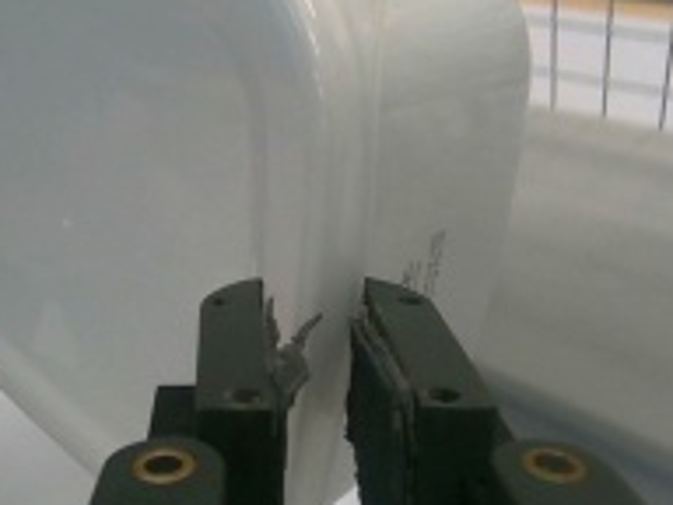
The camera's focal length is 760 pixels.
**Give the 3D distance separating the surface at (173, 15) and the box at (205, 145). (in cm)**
2.0 centimetres.

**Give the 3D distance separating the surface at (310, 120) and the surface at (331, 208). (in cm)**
1.2 centimetres.

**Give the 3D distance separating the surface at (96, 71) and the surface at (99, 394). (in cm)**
7.6 centimetres.

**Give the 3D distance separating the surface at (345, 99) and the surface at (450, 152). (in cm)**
5.7 centimetres.

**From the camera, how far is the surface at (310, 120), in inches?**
3.9 inches.

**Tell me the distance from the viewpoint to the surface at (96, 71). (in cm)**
13.6 centimetres.

